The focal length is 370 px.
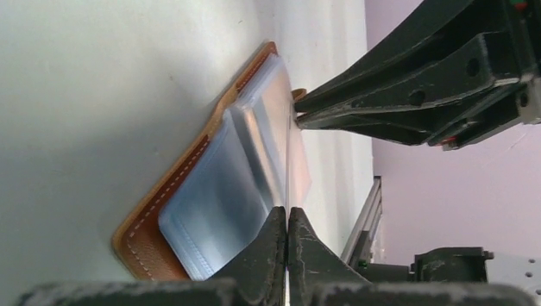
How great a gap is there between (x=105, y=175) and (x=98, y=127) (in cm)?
1.4

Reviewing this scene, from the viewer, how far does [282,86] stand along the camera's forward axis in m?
0.211

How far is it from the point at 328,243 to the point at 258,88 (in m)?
0.214

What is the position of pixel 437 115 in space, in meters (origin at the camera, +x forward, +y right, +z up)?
(0.202, 0.093, 0.021)

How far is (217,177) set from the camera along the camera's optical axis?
0.497 ft

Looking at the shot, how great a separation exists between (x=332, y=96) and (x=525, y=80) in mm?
98

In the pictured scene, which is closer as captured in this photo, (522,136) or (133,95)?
(133,95)

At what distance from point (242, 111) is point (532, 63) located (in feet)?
0.392

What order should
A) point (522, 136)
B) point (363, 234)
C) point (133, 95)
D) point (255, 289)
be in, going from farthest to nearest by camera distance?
point (522, 136), point (363, 234), point (133, 95), point (255, 289)

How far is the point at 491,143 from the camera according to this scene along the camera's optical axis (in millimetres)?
622

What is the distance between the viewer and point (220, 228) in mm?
152

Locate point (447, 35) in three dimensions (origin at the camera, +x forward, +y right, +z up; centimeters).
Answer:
(16.9, 8.2, 5.4)

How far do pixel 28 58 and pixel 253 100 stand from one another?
9.8cm

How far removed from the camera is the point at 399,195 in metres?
0.705

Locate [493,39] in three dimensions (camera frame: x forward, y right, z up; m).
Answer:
(0.141, 0.087, 0.044)

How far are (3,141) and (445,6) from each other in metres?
0.168

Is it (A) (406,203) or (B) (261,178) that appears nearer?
(B) (261,178)

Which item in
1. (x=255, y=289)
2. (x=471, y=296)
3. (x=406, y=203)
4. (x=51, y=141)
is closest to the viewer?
(x=471, y=296)

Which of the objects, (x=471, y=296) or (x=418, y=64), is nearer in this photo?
(x=471, y=296)

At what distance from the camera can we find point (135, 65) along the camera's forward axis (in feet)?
0.415

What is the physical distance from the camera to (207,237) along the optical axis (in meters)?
0.144

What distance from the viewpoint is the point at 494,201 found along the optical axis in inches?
25.11

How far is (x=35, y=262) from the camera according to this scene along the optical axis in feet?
0.304
